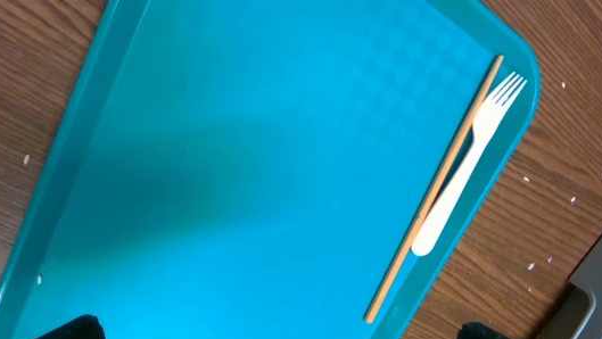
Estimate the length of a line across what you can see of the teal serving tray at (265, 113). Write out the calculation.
Real size ≈ 30.1 cm
Edges: (62, 124), (441, 267)
Apparent size = √((441 - 62)² + (267 - 124)²) = 405 px
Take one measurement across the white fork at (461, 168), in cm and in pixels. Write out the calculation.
Real size ≈ 16.1 cm
Edges: (414, 252), (515, 74)
Apparent size = √((515 - 414)² + (252 - 74)²) = 205 px
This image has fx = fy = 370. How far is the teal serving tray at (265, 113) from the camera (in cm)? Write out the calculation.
Depth = focal length · real size / apparent size = 370 · 30.1 / 405 = 27.5 cm
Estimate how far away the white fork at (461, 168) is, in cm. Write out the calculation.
Depth = focal length · real size / apparent size = 370 · 16.1 / 205 = 29.1 cm
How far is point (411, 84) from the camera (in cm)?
27.3
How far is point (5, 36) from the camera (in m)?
0.204
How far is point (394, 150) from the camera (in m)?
0.286
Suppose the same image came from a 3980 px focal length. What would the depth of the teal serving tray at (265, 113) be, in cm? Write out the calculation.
Depth = focal length · real size / apparent size = 3980 · 30.1 / 405 = 295.8 cm
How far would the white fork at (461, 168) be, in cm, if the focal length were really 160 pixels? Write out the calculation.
Depth = focal length · real size / apparent size = 160 · 16.1 / 205 = 12.6 cm
